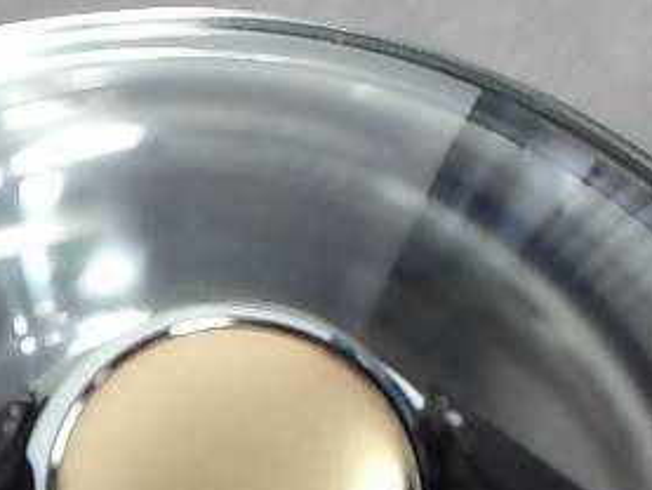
**Question:** How much distance separates the camera from the spot at pixel (201,236)?
**Answer:** 208 millimetres

**Question:** Find the real distance, not the image one, between the spot at pixel (410,74) and the spot at pixel (201,236).
**Answer:** 52 millimetres

**Question:** By what amount is the spot at pixel (323,173) deeper than the spot at pixel (149,394)?
**Answer:** 100 millimetres

